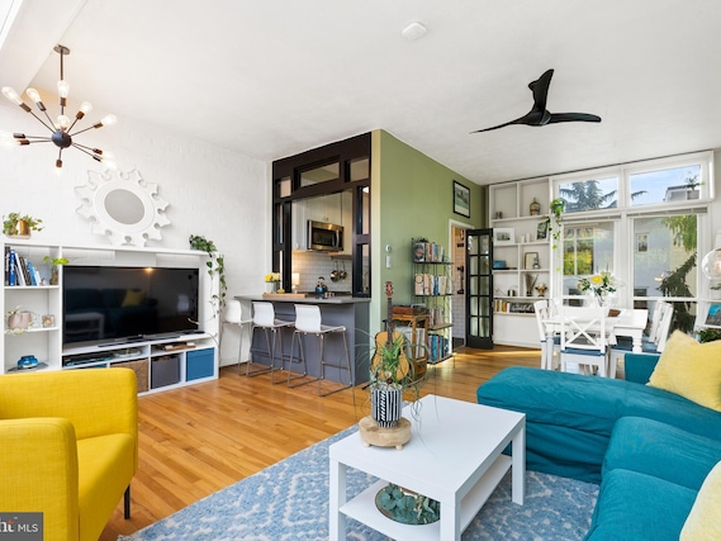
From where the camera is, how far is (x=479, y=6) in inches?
95.1

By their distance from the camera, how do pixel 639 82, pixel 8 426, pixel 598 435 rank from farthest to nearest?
pixel 639 82, pixel 598 435, pixel 8 426

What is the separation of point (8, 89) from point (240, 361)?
3581mm

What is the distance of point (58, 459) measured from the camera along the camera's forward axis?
116cm

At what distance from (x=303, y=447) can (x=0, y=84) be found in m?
3.77

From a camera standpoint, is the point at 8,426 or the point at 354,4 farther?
the point at 354,4

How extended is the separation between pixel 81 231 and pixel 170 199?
95 cm

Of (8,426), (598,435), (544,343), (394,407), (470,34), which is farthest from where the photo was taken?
(544,343)

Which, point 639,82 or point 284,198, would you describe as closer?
point 639,82

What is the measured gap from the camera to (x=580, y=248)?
242 inches

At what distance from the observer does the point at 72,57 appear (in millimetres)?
2993

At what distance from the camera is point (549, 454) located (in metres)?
2.27

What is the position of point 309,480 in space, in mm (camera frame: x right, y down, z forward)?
(-293, 1213, 2213)

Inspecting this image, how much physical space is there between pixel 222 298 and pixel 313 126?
7.67 ft

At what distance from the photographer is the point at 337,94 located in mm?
3565

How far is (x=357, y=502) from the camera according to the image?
1685 mm

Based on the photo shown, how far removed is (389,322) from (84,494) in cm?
318

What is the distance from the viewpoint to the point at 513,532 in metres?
1.76

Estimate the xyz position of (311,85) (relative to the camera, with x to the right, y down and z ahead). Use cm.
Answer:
(-44, -164, 340)

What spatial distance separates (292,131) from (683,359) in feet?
13.4

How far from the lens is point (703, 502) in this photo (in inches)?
36.6

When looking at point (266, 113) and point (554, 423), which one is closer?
point (554, 423)

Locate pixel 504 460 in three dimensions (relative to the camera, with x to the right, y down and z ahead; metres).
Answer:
(0.77, 1.02, 2.05)
